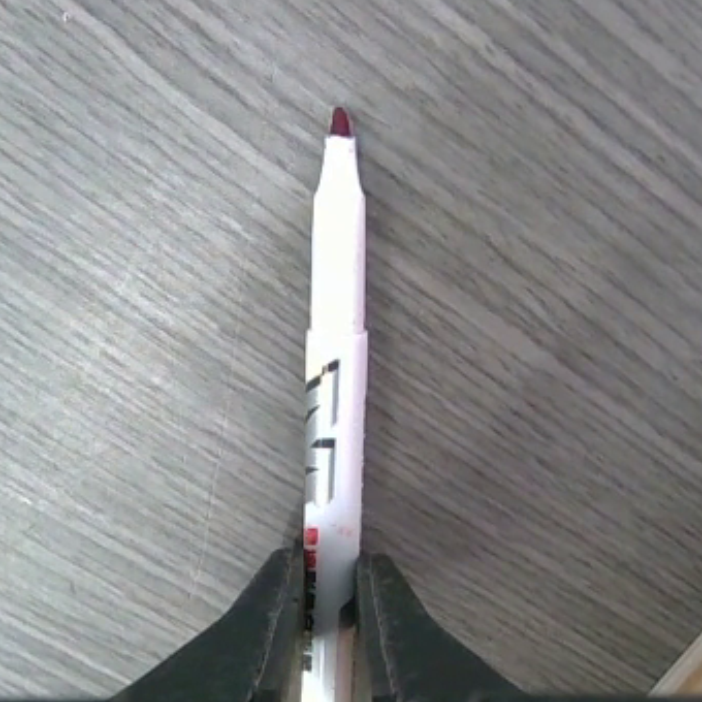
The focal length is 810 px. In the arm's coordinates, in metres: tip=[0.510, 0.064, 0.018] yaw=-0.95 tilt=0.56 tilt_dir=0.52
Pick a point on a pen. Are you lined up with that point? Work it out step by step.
Pen: at (337, 337)
Where the gripper would land: (330, 568)
Offset right in the image ≈ 0.001 m
Offset up in the image ≈ 0.043 m
Image right, in the arm's axes = (cos(yaw), sin(yaw)) = (cos(-0.95), sin(-0.95)) = (0.582, -0.813)
Image up, in the arm's axes = (-sin(yaw), cos(yaw)) = (0.813, 0.582)
Move = offset right · image right + offset up · image up = 0.001 · (0.582, -0.813) + 0.043 · (0.813, 0.582) = (0.036, 0.024) m
Goal = tip + move = (0.510, 0.064) + (0.036, 0.024) = (0.546, 0.088) m
Length of the move = √(0.036² + 0.024²) = 0.043 m
Lined up (within 0.02 m)? 0.043 ≥ 0.02, so no
